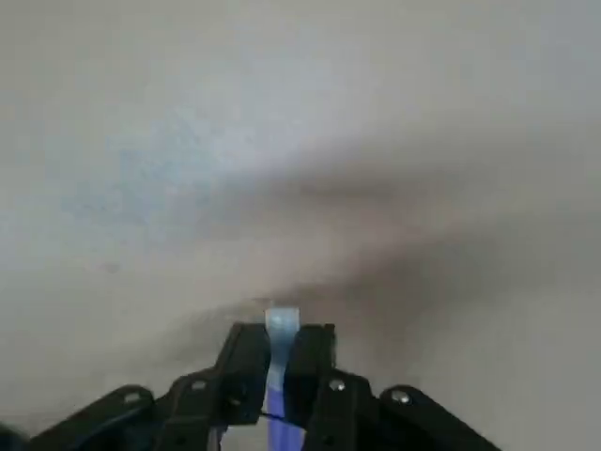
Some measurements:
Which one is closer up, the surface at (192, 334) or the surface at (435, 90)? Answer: The surface at (435, 90).
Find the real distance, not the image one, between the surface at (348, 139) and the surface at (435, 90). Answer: 5.0 centimeters.
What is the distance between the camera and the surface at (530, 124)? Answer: 18.7 centimeters.
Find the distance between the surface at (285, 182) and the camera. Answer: 19.7 centimeters.
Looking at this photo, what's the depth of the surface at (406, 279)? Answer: 20.4 centimeters.
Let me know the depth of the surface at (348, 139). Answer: 19.2 centimeters.
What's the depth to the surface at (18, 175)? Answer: 20.2 centimeters.
